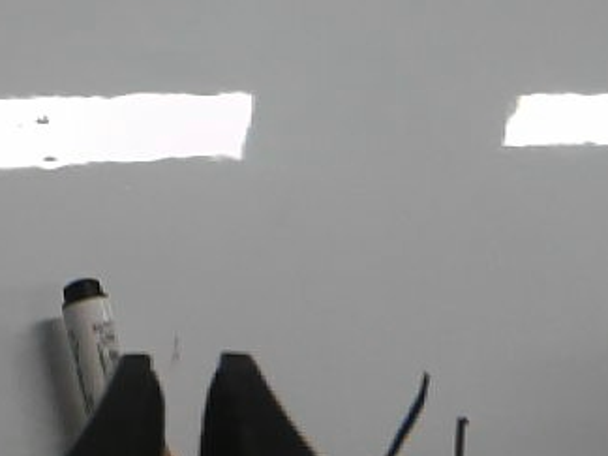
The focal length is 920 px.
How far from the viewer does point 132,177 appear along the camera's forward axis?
355mm

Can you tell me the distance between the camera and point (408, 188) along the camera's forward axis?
0.424 meters

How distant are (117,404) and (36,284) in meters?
0.241

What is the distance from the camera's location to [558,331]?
17.45 inches

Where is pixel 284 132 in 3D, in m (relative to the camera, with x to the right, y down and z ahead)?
(-0.008, -0.041, 0.398)

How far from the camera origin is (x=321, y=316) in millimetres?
382

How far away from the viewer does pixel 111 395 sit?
9.8 cm

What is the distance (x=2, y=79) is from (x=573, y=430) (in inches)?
11.23

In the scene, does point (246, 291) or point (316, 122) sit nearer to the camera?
point (246, 291)

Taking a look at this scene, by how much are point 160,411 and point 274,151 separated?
299 mm

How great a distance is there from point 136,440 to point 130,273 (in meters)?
0.259

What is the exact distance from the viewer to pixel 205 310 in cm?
35.6

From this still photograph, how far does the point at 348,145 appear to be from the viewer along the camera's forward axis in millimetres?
413

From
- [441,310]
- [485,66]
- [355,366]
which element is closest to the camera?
[355,366]

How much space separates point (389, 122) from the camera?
0.429m

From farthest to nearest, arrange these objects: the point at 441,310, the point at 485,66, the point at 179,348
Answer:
the point at 485,66 → the point at 441,310 → the point at 179,348

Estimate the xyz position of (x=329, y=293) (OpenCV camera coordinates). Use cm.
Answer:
(1.0, 2.7, 38.6)

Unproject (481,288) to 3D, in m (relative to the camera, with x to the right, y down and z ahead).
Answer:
(0.078, 0.026, 0.428)

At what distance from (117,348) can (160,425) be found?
22.5 cm

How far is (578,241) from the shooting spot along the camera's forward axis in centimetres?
46.7

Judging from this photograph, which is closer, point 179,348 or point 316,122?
point 179,348

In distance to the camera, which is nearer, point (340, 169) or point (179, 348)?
point (179, 348)

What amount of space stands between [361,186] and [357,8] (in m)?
0.090
